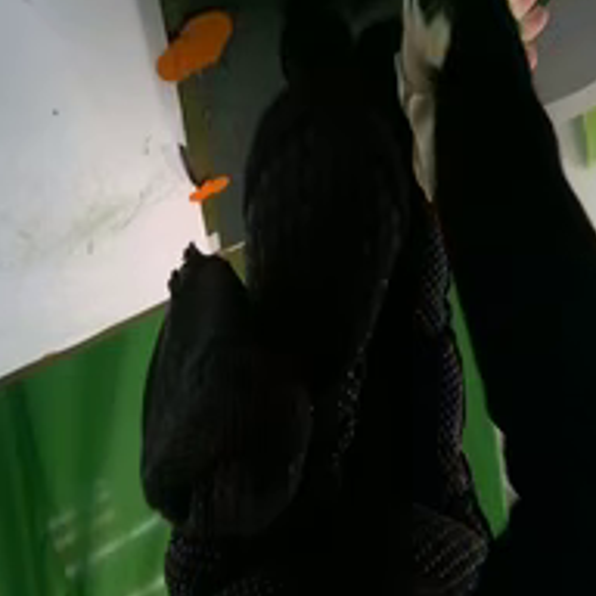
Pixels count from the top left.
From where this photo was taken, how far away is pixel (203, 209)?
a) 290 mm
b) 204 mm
b

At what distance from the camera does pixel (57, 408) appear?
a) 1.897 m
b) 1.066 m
b

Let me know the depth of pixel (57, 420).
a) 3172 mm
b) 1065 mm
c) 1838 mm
b

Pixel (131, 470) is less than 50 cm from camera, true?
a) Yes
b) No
b

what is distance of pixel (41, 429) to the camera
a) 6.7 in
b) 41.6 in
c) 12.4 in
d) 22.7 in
b

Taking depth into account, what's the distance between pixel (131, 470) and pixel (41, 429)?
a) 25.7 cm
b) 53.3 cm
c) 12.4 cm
a

